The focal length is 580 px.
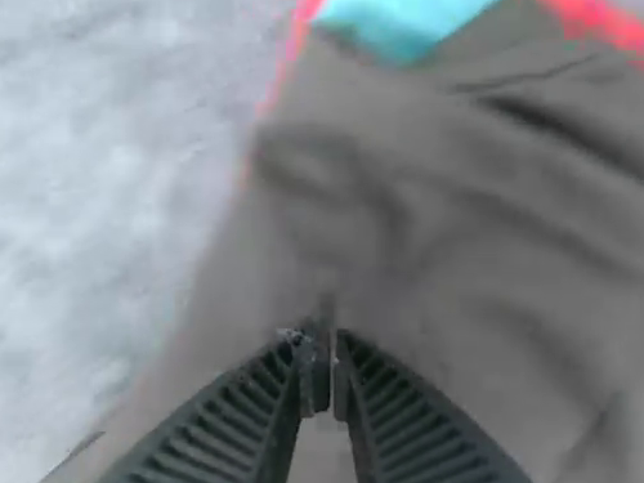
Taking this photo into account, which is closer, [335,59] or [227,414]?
[227,414]

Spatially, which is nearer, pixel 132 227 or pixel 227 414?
pixel 227 414

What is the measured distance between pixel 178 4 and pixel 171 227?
0.061 m

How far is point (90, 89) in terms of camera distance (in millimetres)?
164

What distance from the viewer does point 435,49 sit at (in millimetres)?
160

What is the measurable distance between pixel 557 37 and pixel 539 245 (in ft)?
0.194

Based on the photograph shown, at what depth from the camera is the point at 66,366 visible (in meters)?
0.180

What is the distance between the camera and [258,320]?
0.168 meters

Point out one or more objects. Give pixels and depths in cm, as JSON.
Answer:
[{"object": "dark grey-brown shirt", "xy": [487, 259], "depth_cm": 16.5}]

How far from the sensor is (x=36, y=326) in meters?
0.177

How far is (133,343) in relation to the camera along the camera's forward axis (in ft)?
0.589

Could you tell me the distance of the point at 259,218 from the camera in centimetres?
16.5

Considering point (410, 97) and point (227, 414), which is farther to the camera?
point (410, 97)

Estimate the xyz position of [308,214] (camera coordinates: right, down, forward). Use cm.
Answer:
(-0.4, -0.8, 16.3)

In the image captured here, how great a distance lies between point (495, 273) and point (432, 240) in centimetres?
2.1

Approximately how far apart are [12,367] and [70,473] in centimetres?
3.6

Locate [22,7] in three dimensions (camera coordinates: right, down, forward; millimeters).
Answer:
(-77, -61, 158)

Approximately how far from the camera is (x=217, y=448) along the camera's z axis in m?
0.093
